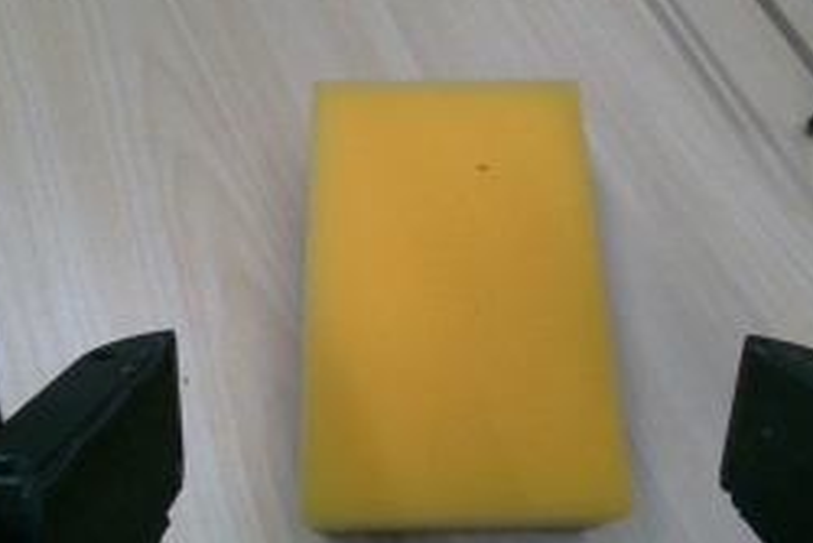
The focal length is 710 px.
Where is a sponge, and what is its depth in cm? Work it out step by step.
Location: (460, 287)
Edges: (307, 307), (607, 303)
Size in pixels = √((607 − 307)² + (307 − 303)²) = 300 px
True size ≈ 6.7 cm
Depth = focal length × true size / size in pixels = 710 × 6.7 / 300 = 15.9 cm
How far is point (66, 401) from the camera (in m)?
0.077
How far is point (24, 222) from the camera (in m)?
0.205
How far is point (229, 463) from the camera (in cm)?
18.1
